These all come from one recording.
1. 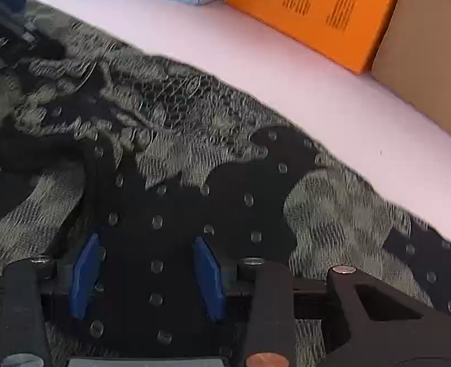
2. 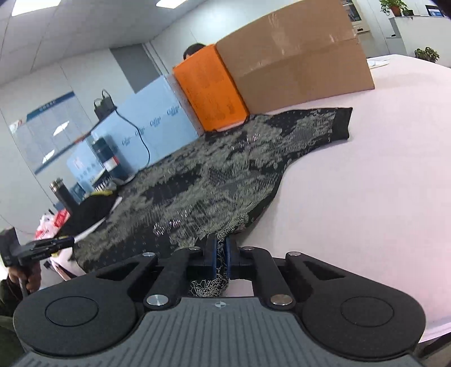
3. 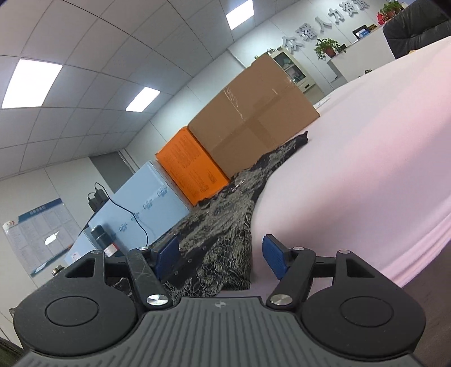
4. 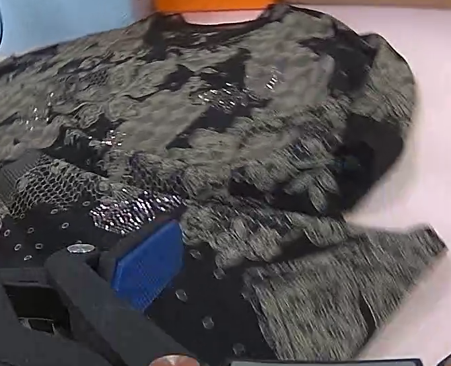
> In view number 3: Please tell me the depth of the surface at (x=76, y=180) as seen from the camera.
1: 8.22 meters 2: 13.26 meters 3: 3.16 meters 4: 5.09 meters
3
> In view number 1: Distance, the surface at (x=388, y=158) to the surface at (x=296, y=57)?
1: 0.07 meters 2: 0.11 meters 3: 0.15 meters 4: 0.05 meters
3
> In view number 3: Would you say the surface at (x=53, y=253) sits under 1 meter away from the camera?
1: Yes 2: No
2
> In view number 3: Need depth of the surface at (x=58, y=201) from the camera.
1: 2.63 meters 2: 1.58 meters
1
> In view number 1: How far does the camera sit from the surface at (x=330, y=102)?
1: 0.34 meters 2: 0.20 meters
1
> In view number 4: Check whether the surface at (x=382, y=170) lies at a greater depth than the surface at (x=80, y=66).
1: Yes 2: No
2
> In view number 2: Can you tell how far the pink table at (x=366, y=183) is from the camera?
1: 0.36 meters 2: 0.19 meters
2
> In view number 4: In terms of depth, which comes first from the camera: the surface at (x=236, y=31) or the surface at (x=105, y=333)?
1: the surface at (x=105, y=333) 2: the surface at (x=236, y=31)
1
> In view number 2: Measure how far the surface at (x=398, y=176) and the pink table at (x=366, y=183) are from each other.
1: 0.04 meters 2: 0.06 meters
1
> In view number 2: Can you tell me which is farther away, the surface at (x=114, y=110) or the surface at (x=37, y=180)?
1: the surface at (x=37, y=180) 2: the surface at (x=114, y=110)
1
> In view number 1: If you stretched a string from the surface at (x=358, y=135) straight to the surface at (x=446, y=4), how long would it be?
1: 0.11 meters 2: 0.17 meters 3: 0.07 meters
2
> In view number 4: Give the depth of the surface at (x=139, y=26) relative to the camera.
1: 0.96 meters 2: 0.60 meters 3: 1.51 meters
2
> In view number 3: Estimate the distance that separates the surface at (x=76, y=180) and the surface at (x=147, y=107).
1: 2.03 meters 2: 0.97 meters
1
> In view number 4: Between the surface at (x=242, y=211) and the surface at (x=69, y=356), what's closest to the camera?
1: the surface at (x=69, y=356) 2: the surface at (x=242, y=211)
1
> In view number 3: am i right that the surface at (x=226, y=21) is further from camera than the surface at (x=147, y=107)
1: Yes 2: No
2
